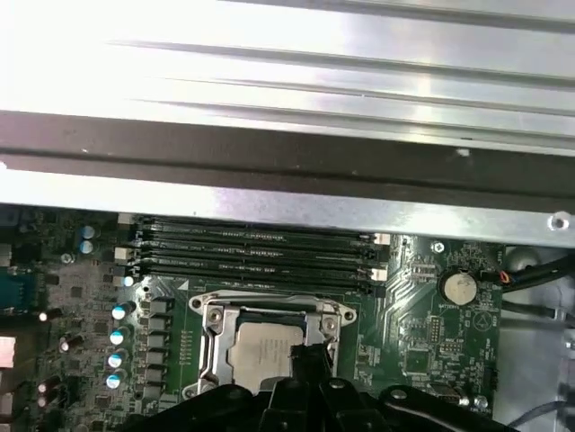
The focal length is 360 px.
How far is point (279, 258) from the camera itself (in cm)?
21.8

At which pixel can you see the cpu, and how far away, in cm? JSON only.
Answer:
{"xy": [260, 352], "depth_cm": 21.2}

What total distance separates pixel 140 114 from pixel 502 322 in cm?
28.2

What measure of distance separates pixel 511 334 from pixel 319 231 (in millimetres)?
150

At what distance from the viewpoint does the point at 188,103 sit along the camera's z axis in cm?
24.2

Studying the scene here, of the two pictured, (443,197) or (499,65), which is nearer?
(443,197)

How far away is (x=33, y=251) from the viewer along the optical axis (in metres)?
0.212

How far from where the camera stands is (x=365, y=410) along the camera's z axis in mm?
96

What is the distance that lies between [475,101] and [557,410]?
21.4 cm

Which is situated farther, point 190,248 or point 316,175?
point 190,248

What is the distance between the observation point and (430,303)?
0.727 ft

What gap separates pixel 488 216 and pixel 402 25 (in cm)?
21.6

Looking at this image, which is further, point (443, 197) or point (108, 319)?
point (108, 319)

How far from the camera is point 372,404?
0.101m

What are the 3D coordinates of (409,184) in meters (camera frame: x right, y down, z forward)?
(0.024, -0.007, 0.071)

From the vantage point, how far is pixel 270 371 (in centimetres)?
21.3

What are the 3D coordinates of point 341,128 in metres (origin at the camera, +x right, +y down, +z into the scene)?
(0.038, -0.062, 0.242)

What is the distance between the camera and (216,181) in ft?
0.231
